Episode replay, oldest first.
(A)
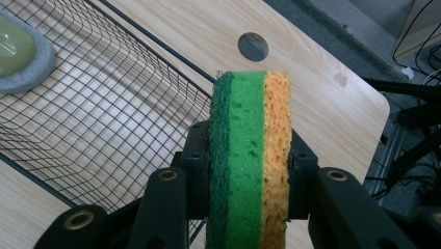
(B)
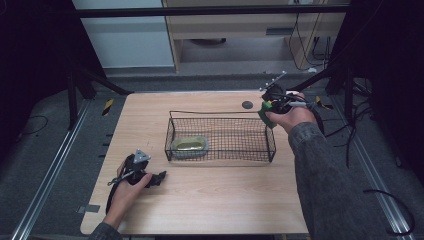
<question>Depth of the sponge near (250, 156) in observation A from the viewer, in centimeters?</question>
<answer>7.2</answer>
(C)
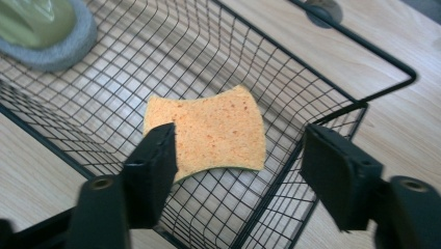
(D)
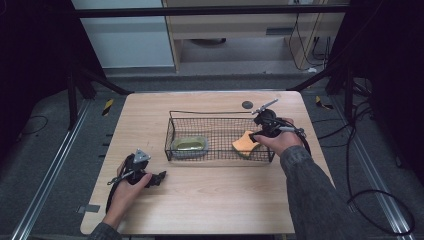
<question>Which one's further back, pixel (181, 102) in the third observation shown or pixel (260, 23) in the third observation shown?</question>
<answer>pixel (260, 23) in the third observation shown</answer>
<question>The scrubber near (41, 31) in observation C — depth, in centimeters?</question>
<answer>18.7</answer>
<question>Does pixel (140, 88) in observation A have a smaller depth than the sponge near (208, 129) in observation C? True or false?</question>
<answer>False</answer>
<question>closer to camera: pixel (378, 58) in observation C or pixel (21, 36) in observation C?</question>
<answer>pixel (21, 36) in observation C</answer>
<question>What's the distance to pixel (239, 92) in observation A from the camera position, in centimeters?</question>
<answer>7.6</answer>
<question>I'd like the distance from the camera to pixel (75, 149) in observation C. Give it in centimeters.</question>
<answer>19.9</answer>
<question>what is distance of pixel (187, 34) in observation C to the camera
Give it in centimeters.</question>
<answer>24.2</answer>
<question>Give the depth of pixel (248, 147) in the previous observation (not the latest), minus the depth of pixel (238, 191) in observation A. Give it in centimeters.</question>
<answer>11.7</answer>
